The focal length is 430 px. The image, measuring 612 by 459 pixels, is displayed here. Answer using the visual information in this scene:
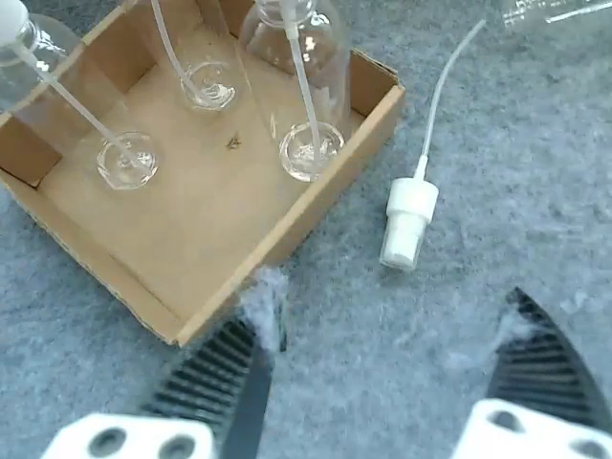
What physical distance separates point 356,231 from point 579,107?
140 millimetres

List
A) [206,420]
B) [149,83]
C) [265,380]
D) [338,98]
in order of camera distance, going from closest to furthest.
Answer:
[206,420] < [265,380] < [338,98] < [149,83]

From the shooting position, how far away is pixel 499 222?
21.9 cm

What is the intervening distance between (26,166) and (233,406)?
0.227 m

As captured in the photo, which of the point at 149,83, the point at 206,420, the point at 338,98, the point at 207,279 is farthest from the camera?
the point at 149,83

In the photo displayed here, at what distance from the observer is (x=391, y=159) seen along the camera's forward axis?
0.238 meters

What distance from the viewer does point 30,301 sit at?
234 millimetres

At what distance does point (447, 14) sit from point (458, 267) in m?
0.160

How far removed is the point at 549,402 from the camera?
8.5 cm

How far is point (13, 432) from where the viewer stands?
0.212 m

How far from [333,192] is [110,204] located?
130mm

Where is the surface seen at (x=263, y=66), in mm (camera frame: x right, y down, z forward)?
(-17, -64, 172)

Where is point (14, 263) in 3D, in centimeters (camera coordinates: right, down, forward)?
(-16.4, 2.0, 24.3)

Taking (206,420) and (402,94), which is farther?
(402,94)

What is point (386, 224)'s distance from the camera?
0.214m

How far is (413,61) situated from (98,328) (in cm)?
23.1

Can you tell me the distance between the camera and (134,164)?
0.247 metres

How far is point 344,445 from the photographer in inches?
7.64

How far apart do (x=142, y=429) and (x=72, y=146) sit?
0.187 meters

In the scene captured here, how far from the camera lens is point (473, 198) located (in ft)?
0.737

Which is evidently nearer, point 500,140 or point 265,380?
point 265,380

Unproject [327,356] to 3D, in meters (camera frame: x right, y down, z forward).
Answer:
(0.010, 0.062, 0.207)

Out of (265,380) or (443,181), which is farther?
(443,181)
